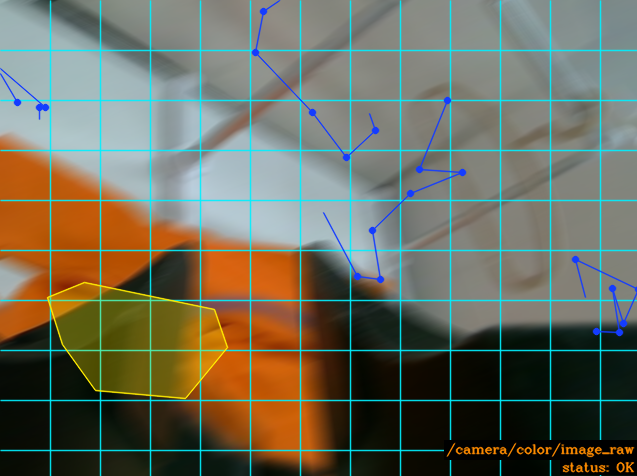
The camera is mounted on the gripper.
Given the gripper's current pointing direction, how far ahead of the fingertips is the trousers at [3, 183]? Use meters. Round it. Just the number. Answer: 0.23
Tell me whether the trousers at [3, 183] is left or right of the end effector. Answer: left
